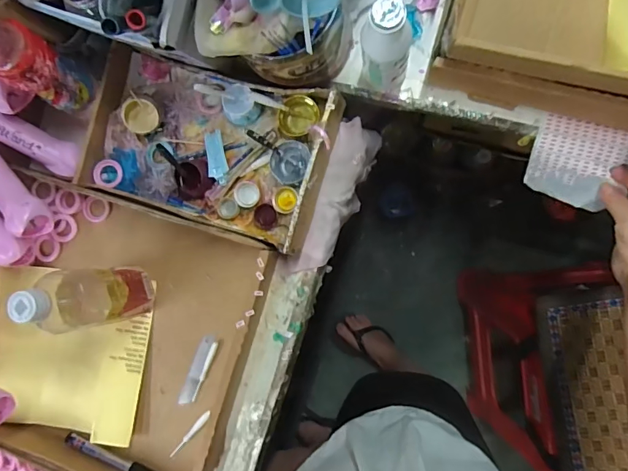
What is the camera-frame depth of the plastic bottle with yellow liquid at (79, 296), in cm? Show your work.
Edge pixels: (6, 312), (152, 282)
Real size across the view ≈ 16.4 cm
Apparent size = √((152 − 6)² + (312 − 282)²) = 149 px
Focal length ≈ 450 px
Depth = focal length × real size ÷ apparent size = 450 × 16.4 ÷ 149 = 49.5 cm
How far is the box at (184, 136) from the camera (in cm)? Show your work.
Edge pixels: (91, 117), (323, 179)
Real size across the view ≈ 29.5 cm
Apparent size = √((323 − 91)² + (179 − 117)²) = 240 px
Depth = focal length × real size ÷ apparent size = 450 × 29.5 ÷ 240 = 55.3 cm
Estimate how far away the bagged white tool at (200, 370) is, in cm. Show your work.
Edge pixels: (212, 337), (185, 404)
Real size across the view ≈ 9.3 cm
Apparent size = √((212 − 185)² + (404 − 337)²) = 72 px
Depth = focal length × real size ÷ apparent size = 450 × 9.3 ÷ 72 = 58.1 cm
